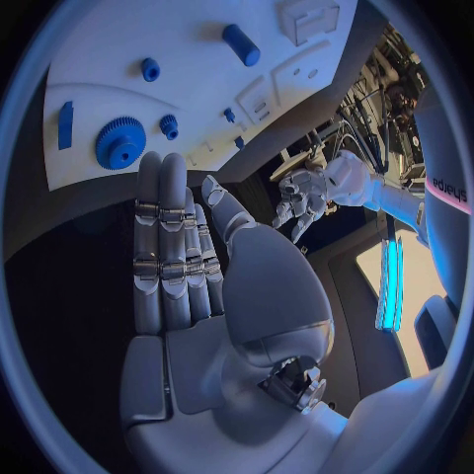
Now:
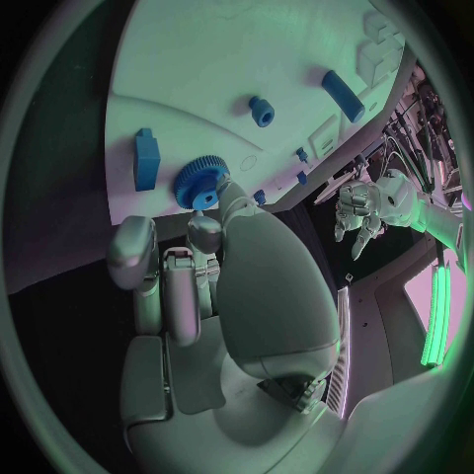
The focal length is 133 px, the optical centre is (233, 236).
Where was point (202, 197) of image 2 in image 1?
[119, 155]
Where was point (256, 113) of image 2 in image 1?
[143, 70]
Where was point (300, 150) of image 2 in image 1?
[228, 111]
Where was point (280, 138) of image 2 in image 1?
[193, 95]
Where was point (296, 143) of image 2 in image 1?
[221, 103]
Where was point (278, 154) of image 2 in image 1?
[201, 114]
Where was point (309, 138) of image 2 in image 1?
[236, 99]
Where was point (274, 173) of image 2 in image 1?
[202, 134]
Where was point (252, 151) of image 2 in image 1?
[167, 110]
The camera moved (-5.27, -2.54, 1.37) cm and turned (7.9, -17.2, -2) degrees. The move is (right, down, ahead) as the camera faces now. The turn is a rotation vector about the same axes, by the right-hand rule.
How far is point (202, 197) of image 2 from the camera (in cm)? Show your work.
Match in image 1: (119, 155)
Lens distortion: too large to triangulate
Depth ≈ 12.3 cm
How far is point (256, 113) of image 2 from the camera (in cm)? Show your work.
Match in image 1: (143, 70)
Lens distortion: too large to triangulate
Depth ≈ 6.5 cm
